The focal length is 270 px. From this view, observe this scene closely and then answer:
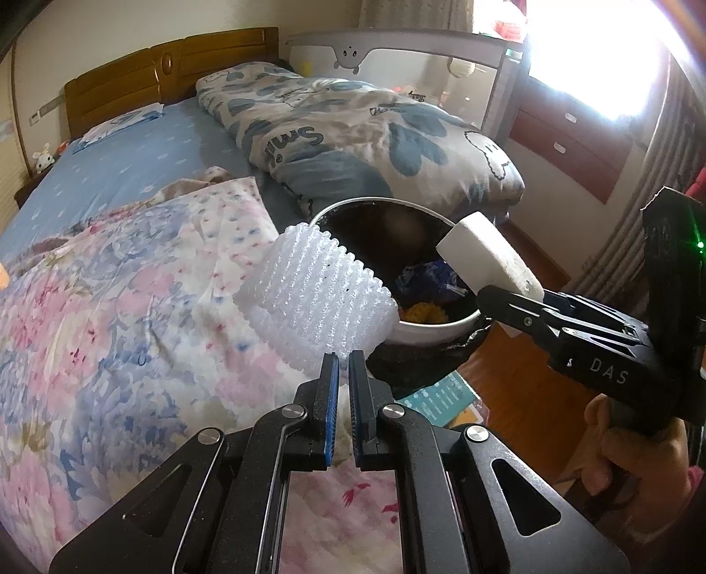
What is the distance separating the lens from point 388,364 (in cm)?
21.7

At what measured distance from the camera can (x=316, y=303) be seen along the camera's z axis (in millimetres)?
120

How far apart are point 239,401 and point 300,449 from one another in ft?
0.422

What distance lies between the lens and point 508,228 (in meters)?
1.461

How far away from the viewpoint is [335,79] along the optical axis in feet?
3.077

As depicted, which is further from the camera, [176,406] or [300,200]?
[300,200]

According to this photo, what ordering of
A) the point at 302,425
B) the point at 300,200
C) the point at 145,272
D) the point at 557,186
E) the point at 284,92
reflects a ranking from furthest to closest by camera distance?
the point at 557,186
the point at 284,92
the point at 300,200
the point at 145,272
the point at 302,425

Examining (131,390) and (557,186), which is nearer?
(131,390)

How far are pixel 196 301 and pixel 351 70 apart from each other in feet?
4.647

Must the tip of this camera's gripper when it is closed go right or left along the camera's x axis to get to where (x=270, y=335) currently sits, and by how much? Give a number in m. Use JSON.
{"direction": "left", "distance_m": 0.032}

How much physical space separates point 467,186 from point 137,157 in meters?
1.063

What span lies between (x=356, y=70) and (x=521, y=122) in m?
0.966

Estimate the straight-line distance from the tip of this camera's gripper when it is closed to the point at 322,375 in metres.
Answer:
0.032

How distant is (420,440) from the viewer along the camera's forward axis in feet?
0.211

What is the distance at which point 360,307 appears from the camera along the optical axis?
0.130 m

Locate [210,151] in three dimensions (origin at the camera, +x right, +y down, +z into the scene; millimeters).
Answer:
(-402, -430, 698)

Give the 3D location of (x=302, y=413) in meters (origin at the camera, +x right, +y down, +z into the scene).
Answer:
(-0.012, 0.038, 0.077)

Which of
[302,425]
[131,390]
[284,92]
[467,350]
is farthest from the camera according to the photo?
[284,92]

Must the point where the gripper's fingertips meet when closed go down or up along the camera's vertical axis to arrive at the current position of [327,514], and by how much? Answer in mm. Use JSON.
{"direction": "down", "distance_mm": 106}

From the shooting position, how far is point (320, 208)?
402 millimetres

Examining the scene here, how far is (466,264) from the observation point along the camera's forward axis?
0.500ft

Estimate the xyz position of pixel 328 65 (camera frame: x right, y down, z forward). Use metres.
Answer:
(-0.067, -1.306, 1.185)

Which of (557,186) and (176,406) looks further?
(557,186)

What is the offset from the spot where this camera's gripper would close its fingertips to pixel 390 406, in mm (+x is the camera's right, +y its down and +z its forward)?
(16, 2, -50)

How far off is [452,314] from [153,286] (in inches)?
13.03

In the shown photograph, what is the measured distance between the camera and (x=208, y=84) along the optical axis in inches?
50.22

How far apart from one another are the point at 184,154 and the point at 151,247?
616 millimetres
